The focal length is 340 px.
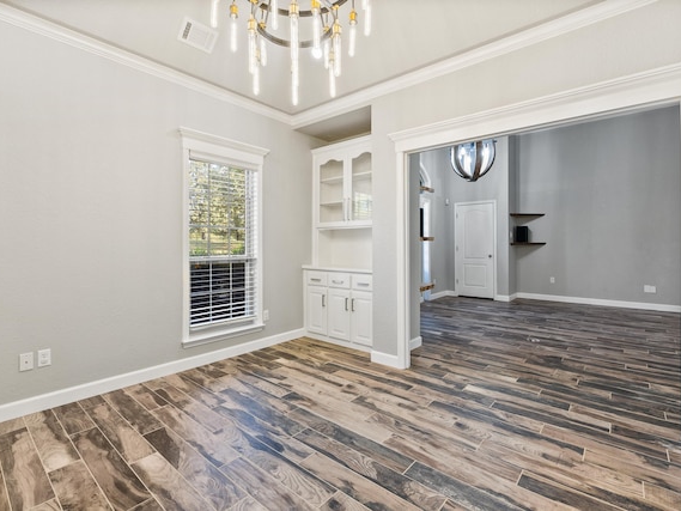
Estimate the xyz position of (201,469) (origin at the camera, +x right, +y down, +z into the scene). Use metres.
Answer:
(-0.77, 1.19, 1.86)

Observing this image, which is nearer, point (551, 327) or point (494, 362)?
point (494, 362)

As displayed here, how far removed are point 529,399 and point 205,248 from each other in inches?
129

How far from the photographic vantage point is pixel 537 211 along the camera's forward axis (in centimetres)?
758

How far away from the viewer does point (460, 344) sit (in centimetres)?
430

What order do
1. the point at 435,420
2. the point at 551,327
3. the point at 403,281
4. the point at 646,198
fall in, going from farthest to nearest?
the point at 646,198 > the point at 551,327 > the point at 403,281 > the point at 435,420

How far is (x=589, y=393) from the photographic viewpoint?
2.93m

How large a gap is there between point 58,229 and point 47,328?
758 mm

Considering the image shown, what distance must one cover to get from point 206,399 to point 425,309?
15.2ft

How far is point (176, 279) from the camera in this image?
10.7 ft

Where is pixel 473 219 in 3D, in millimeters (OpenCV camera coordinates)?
(3026, -822, 7915)

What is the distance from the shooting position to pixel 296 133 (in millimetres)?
4428

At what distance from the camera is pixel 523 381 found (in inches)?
125

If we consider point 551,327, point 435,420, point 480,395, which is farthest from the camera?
point 551,327

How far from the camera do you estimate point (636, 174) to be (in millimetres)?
6540

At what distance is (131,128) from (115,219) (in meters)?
0.82

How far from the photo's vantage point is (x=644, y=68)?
2.24m

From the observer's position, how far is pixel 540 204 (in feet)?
24.7

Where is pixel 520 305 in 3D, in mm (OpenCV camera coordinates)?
(3549, 998, 6894)

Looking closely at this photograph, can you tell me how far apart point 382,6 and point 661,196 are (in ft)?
21.5

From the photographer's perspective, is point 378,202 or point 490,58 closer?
point 490,58

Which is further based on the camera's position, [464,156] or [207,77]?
[464,156]

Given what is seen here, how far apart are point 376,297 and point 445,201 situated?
535cm
